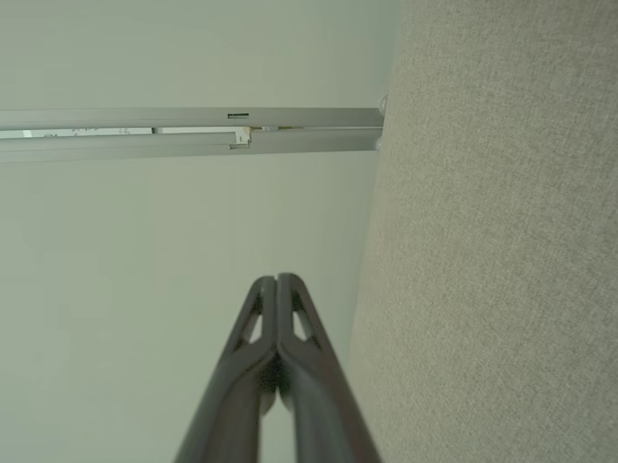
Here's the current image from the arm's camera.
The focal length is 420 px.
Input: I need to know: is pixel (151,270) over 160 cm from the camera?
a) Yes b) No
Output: b
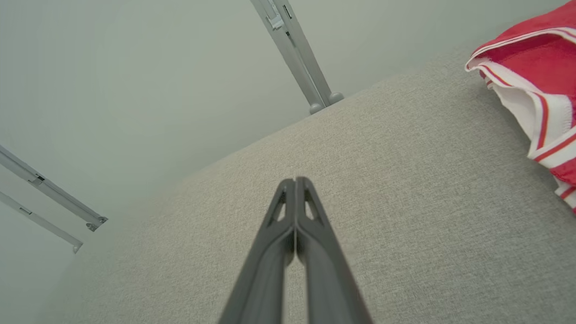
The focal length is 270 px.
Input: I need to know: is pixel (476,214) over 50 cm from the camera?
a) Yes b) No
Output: b
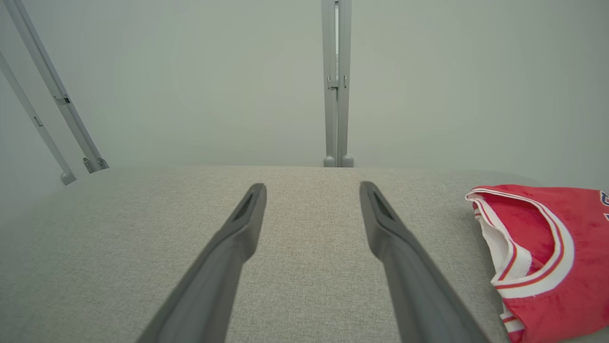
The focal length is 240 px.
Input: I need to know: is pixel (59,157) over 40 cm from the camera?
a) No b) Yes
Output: b
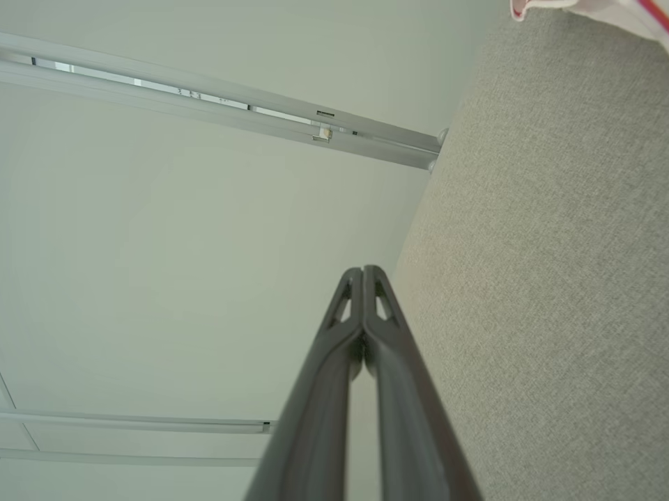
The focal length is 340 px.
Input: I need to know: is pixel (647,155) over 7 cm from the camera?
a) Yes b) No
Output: a
